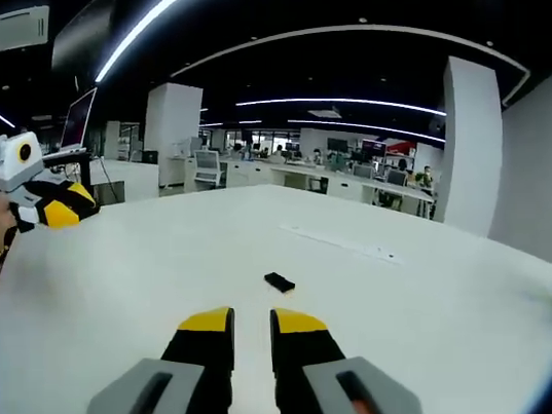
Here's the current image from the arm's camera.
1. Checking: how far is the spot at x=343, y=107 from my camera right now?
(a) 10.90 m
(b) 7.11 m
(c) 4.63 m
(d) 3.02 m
c
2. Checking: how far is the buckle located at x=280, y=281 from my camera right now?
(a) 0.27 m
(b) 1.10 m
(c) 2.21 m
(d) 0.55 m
a
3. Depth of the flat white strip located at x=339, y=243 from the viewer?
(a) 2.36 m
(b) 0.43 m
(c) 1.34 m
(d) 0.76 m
b
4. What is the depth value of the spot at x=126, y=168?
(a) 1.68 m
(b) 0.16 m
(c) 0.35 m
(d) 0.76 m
a
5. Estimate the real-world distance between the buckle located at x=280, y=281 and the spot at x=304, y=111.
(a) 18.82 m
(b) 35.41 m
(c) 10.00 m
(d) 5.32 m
d
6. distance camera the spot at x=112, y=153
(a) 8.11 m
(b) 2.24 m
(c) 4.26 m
c
